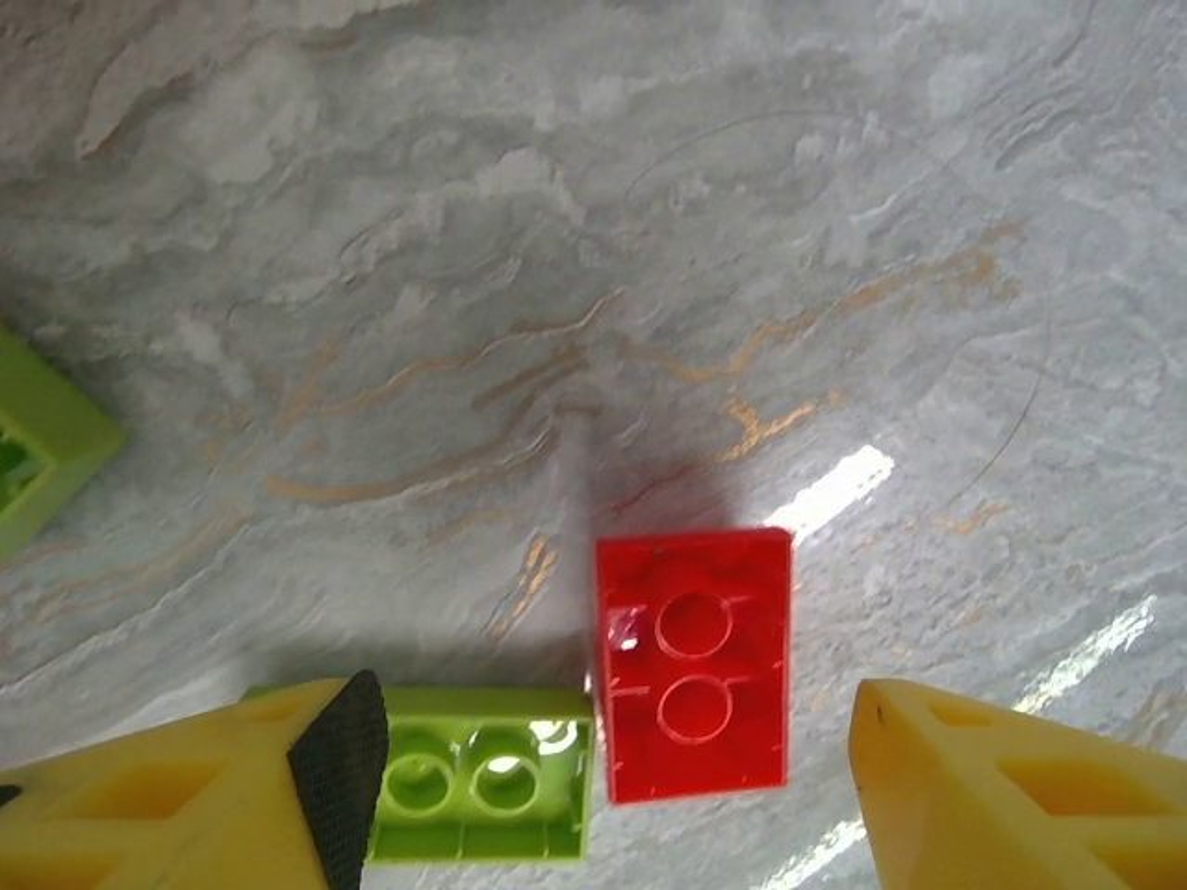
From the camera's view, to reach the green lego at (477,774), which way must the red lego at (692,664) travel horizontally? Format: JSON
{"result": "left"}

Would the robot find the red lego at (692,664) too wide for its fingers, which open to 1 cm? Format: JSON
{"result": true}

